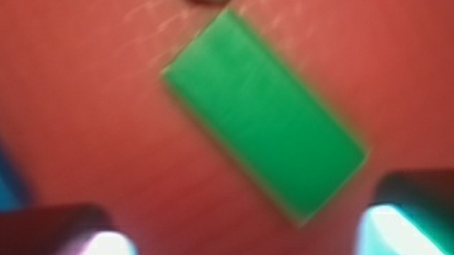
Could you tell me the width of the green block at pixel (x=264, y=114)? Round it. Tell me briefly.
=> Looks like 3 cm.
What's the span of the green block at pixel (x=264, y=114) along its longest direction? Round it. Tell me briefly.
=> Roughly 6 cm at its longest.
From the camera, how far is the green block at pixel (x=264, y=114)? Round it. Tell me briefly.
=> 14 cm.
